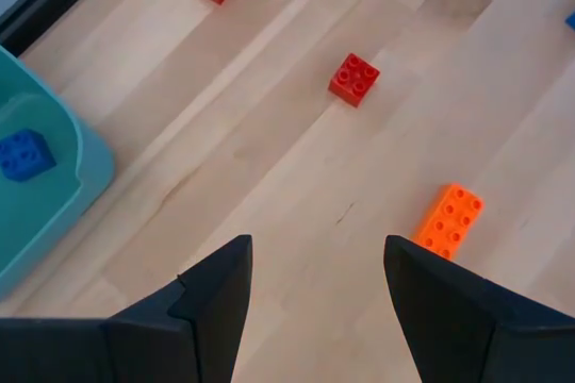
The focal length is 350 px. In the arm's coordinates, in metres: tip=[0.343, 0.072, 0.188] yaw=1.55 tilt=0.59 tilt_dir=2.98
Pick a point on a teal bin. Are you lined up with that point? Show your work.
Teal bin: pixel (4, 228)
Where the gripper would land: (277, 268)
Gap right in the image ≈ -0.233 m
Gap up in the image ≈ 0.034 m
Image right, in the arm's axes = (cos(yaw), sin(yaw)) = (cos(1.55), sin(1.55)) = (0.021, 1.000)
Image up, in the arm's axes = (-sin(yaw), cos(yaw)) = (-1.000, 0.021)
Move = gap right × image right + gap up × image up = -0.233 × (0.021, 1.000) + 0.034 × (-1.000, 0.021) = (-0.039, -0.232) m
Goal = tip + move = (0.343, 0.072) + (-0.039, -0.232) = (0.304, -0.160) m
Distance to move = √((-0.039)² + (-0.232)²) = 0.235 m
Lined up (within 0.02 m)? 0.235 ≥ 0.02, so no
